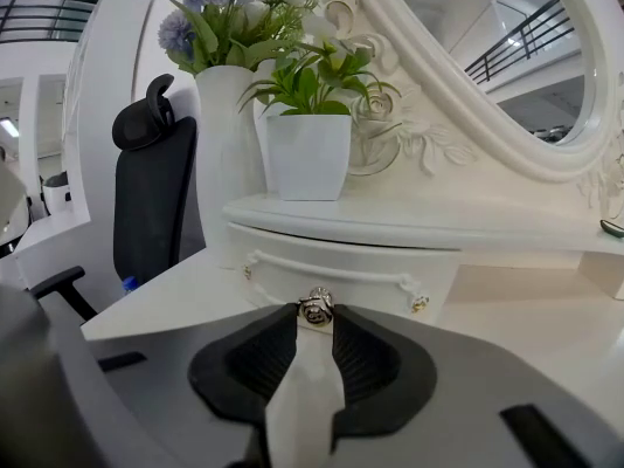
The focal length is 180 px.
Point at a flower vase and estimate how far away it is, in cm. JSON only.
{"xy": [228, 151], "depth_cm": 17.1}
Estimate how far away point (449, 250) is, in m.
0.089
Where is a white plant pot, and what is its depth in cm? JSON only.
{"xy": [309, 146], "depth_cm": 12.5}
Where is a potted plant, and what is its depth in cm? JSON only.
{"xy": [324, 128], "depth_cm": 12.0}
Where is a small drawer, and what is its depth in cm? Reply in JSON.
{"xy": [404, 282], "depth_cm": 10.9}
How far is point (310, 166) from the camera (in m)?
0.132
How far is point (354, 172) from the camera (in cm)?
21.1
